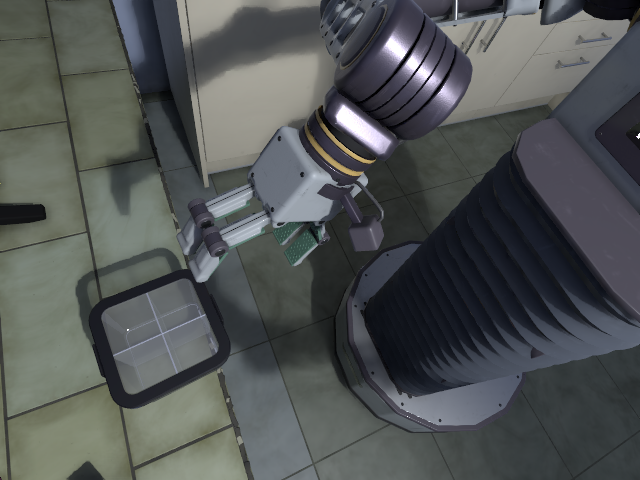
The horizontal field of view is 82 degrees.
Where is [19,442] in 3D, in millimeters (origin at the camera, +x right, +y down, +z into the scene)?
(-382, 257, 466)

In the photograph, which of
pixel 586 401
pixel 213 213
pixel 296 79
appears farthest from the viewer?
pixel 586 401

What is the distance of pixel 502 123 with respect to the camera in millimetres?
2064

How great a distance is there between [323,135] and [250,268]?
1.153 meters

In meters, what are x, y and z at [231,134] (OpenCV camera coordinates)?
(-0.315, -0.376, 1.307)

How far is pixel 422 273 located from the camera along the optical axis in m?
0.741

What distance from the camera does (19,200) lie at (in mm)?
615

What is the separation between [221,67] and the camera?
1.061 meters

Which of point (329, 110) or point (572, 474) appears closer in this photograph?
point (329, 110)

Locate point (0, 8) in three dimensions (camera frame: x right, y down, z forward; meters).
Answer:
(-0.707, -0.512, 0.812)

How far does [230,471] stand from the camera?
0.493 meters

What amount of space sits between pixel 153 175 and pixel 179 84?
0.784m

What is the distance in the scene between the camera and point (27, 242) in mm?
585

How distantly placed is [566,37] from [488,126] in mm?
517

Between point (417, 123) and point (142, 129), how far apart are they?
0.648 meters

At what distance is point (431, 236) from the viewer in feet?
2.418

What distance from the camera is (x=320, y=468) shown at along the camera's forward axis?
1.119 metres

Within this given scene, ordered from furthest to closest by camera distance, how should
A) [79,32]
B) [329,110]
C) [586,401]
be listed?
[586,401] → [79,32] → [329,110]

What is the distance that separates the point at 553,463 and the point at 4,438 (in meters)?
1.520

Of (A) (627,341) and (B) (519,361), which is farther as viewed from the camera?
(B) (519,361)

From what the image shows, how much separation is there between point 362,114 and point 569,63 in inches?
82.47

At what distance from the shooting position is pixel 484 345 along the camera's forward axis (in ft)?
2.101

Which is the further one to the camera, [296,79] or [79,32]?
[296,79]
